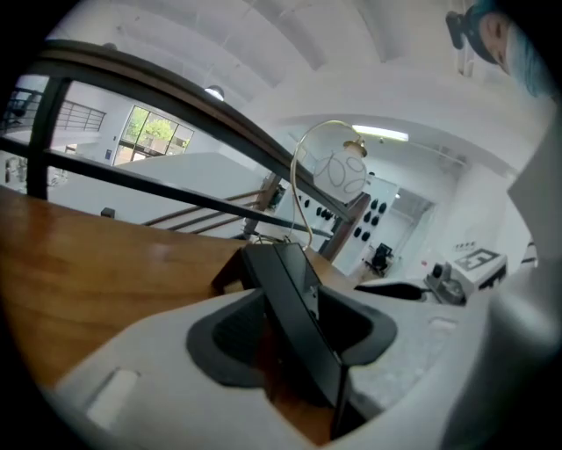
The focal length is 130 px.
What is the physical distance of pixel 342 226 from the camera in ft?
3.922

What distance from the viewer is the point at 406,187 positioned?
8.033ft

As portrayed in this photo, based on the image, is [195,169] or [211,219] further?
[211,219]

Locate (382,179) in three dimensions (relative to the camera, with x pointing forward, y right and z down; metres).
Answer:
(2.871, 2.427, -1.130)

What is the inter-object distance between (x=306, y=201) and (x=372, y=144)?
260.3 centimetres

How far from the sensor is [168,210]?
1.352 metres

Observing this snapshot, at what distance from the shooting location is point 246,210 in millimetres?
413

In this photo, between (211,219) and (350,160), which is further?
(211,219)

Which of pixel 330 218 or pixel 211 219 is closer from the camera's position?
pixel 211 219

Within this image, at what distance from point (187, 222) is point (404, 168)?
453.8 centimetres

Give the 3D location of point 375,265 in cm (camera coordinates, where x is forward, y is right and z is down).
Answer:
(513.2, 392.0, 186.3)

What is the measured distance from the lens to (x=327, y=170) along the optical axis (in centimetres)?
28.5

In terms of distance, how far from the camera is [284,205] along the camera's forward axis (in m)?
4.122

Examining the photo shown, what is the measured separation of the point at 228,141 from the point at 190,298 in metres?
0.340

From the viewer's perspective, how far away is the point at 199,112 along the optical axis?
20.3cm

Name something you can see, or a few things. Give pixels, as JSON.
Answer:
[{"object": "flat black handset", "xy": [294, 299]}]

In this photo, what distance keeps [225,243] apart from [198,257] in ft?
0.284

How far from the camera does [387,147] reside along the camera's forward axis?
274.7 cm
